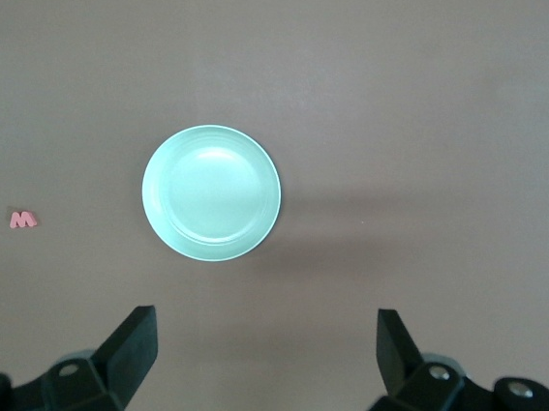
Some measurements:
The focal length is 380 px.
**In the left-right direction, how far is the blue plate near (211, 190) from the fingers?**
About 10.9 cm left, I think.

